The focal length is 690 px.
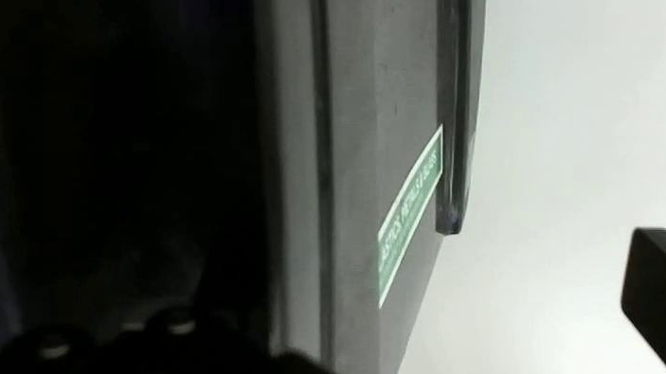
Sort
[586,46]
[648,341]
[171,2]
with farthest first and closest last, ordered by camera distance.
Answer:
[586,46] > [648,341] > [171,2]

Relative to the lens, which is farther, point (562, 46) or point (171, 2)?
point (562, 46)

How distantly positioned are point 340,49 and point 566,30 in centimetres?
51.2

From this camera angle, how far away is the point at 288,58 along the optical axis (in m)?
0.126

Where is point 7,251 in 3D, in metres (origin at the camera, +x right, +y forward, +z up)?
(-0.059, 0.124, -0.012)

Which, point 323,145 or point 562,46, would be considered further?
point 562,46

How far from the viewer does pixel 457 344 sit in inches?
28.11

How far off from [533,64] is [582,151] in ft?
0.287

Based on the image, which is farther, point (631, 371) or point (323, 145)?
point (631, 371)

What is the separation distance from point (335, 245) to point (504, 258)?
1.787ft

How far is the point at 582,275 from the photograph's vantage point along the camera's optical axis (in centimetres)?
65.4

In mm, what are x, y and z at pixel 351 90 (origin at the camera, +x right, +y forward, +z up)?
(4, 155, 22)

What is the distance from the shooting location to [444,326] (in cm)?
71.3

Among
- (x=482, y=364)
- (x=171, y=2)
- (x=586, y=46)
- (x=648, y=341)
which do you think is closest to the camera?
(x=171, y=2)

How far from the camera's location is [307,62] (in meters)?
0.134

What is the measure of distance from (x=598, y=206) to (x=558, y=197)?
3.5 centimetres

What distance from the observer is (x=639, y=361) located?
2.187 feet

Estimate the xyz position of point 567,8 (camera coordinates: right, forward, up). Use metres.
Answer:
(0.200, 0.601, 0.153)

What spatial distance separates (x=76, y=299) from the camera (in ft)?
0.456

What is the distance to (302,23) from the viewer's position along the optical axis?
131 millimetres

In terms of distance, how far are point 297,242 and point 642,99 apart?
0.538 meters

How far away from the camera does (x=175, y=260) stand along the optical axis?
148mm

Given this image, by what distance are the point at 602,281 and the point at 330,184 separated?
56.8 cm
